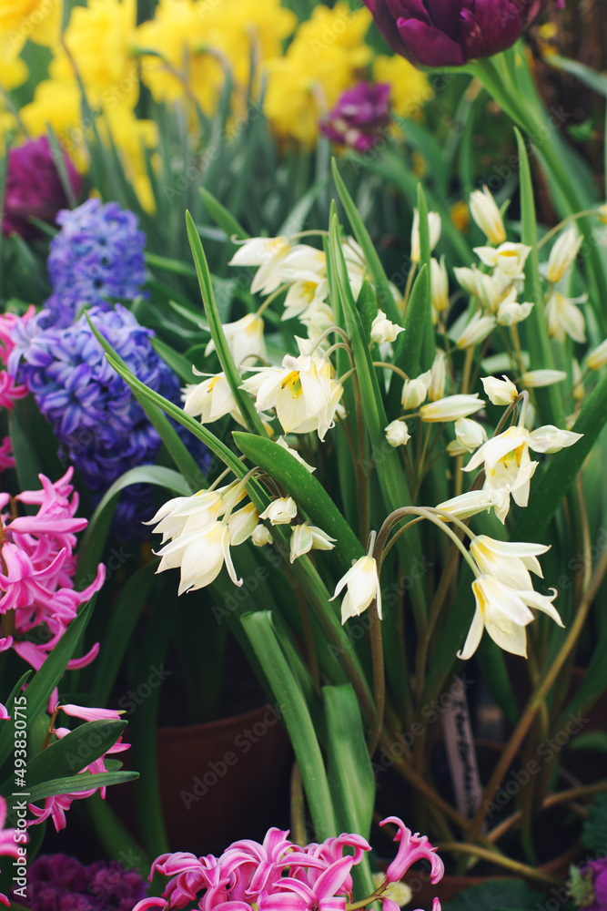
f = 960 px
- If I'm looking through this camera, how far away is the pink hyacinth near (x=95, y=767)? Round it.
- 40 centimetres.
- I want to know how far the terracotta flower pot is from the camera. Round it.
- 55 centimetres.
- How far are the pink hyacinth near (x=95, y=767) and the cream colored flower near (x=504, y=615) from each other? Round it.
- 19 centimetres.
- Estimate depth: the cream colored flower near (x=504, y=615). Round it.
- 35 centimetres.
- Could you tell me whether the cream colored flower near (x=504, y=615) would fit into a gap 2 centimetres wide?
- No.
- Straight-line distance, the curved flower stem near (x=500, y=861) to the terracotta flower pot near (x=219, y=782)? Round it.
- 16 centimetres.
